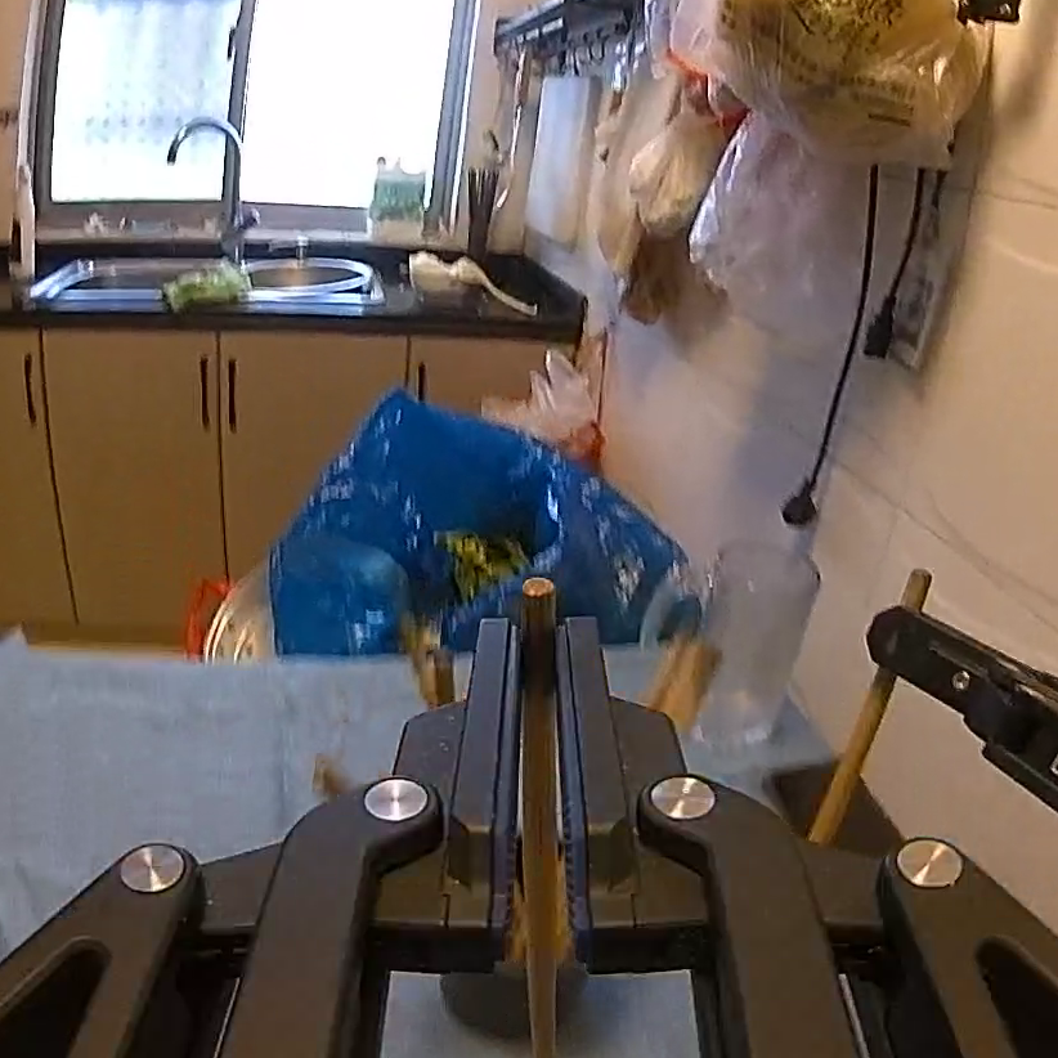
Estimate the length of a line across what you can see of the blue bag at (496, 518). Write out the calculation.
True span ~ 40.2 cm
Opposite edges: (287, 528), (641, 512)
Span in the image = sqrt((641 - 287)**2 + (528 - 512)**2) = 354 px
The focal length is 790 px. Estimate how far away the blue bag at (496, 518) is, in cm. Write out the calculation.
Distance = focal length * true span / span in the image = 790 * 40.2 / 354 = 89.7 cm
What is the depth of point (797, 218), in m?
0.74
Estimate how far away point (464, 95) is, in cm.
188.2
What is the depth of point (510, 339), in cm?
155.2
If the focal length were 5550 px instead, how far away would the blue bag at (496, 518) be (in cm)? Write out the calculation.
Distance = focal length * true span / span in the image = 5550 * 40.2 / 354 = 630.3 cm
